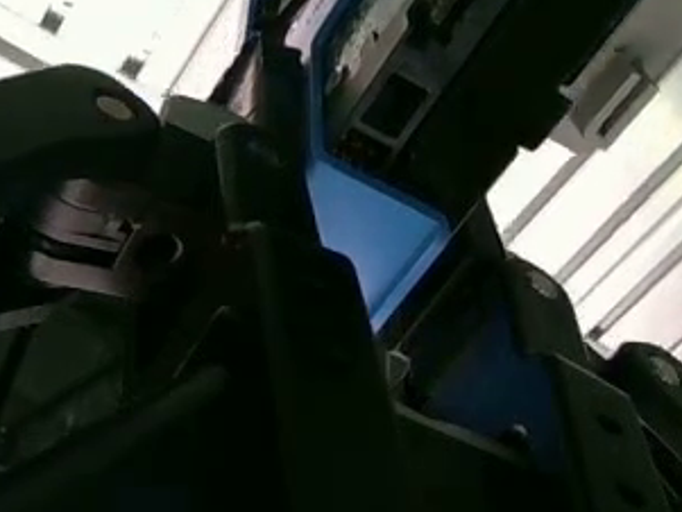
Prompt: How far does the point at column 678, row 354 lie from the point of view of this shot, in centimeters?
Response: 49.8 cm

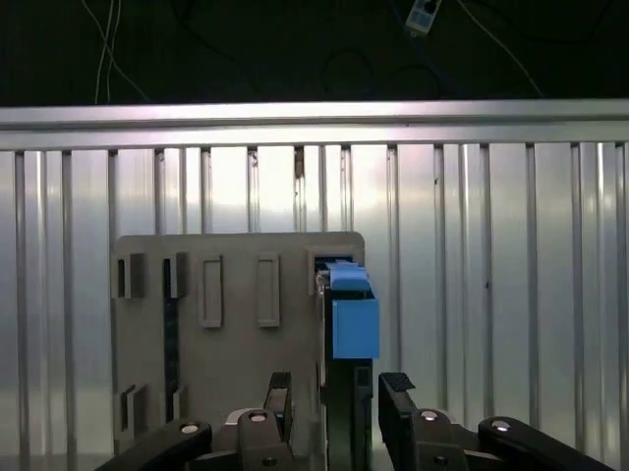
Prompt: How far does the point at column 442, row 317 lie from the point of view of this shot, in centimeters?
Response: 33.4 cm

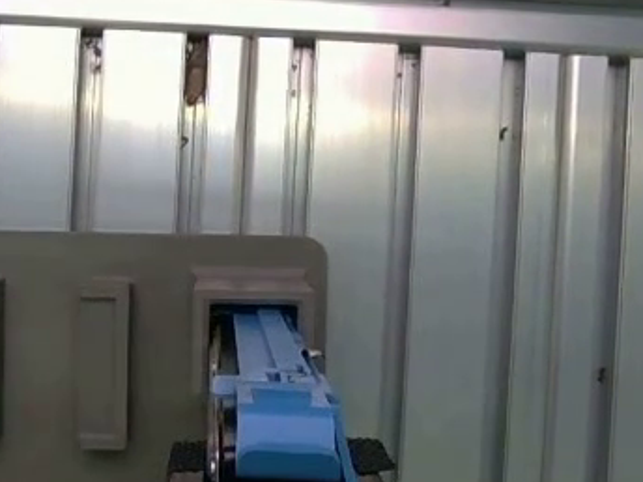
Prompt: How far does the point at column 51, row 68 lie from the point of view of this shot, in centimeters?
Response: 26.5 cm

